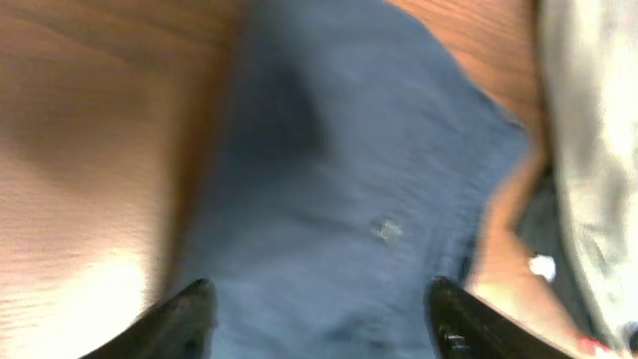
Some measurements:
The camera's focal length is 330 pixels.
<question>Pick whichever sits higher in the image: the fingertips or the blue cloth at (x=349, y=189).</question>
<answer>The blue cloth at (x=349, y=189)</answer>
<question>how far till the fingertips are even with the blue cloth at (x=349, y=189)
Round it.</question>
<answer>5 in</answer>
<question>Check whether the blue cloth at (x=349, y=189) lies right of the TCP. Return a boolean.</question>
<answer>True</answer>
